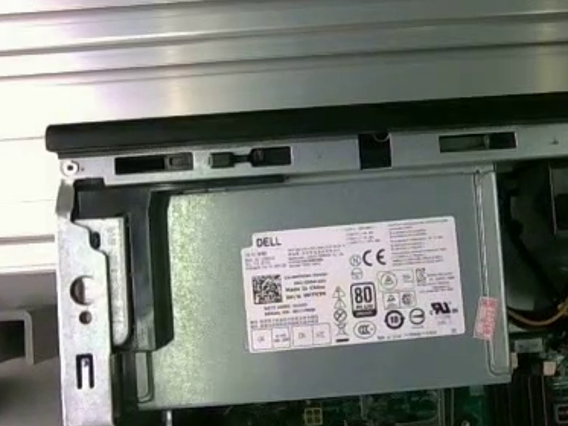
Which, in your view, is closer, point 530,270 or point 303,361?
point 303,361

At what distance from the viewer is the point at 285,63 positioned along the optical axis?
0.381 metres

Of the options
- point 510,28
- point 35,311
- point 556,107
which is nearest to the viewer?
point 556,107

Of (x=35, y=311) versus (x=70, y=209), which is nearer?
(x=70, y=209)

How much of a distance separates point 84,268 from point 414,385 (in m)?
0.121

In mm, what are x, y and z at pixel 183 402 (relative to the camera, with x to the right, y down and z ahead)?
(-35, 67, 216)

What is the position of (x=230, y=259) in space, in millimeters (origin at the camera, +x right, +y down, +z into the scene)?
(-19, 16, 217)

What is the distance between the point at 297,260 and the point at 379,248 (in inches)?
1.17

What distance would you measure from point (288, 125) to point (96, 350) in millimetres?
99

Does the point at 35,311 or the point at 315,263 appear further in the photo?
the point at 35,311

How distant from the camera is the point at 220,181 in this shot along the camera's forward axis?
214 mm

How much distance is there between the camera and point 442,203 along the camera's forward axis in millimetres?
213

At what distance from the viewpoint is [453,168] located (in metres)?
0.210

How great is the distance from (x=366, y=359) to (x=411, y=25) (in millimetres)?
243

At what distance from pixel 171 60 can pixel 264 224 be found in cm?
20.7

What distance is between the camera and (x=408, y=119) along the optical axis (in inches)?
8.06

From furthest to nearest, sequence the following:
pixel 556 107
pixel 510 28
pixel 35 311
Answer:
1. pixel 510 28
2. pixel 35 311
3. pixel 556 107

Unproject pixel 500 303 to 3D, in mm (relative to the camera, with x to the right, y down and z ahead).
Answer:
(78, 33, 210)

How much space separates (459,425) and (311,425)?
87mm

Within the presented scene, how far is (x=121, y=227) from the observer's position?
8.17 inches

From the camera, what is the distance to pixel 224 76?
383 millimetres

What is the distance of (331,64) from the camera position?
1.244 feet

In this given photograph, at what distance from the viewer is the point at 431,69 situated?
0.375 meters
